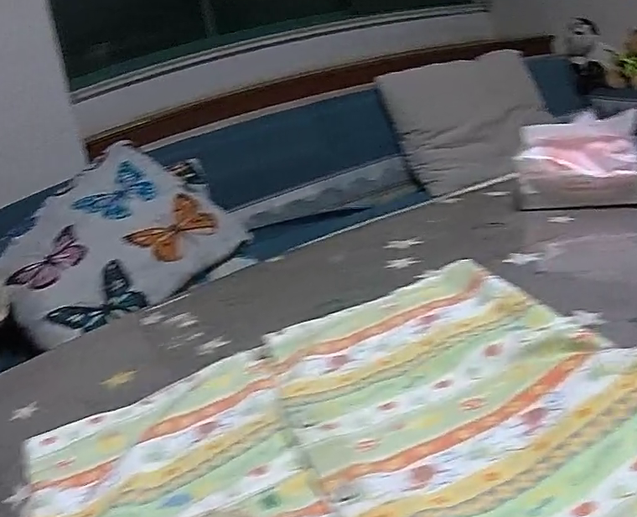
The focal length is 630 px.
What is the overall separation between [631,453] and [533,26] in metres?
2.86

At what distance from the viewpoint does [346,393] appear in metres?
0.35

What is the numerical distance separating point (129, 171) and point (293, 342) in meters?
1.35

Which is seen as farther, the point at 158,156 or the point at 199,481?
the point at 158,156

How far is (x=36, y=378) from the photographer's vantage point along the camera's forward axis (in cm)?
49.1

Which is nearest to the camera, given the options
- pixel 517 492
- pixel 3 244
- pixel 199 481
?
pixel 517 492

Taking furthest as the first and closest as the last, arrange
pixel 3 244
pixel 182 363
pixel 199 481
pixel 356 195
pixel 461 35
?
pixel 461 35
pixel 356 195
pixel 3 244
pixel 182 363
pixel 199 481

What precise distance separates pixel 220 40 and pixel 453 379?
8.265ft

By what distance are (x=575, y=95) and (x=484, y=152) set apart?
63.7cm

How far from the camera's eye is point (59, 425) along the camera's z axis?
40.1 centimetres

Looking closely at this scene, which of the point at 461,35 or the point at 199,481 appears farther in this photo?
the point at 461,35

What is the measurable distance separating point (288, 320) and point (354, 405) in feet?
0.47

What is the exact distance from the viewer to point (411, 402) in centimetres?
32.3

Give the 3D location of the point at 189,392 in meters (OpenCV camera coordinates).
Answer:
(-0.084, 0.084, 0.394)

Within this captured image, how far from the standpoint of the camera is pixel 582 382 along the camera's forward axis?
28.9 cm

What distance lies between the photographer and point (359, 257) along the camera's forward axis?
1.844 feet

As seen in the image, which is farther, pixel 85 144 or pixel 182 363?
pixel 85 144

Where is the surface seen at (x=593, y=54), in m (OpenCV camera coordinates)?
(1.071, -0.878, 2.300)

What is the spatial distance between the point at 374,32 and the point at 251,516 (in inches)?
105.40

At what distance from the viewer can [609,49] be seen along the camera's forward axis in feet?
7.35

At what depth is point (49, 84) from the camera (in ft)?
5.87

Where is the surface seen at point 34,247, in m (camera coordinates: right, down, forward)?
(-0.716, -0.054, 1.484)

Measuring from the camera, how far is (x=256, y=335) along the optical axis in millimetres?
452
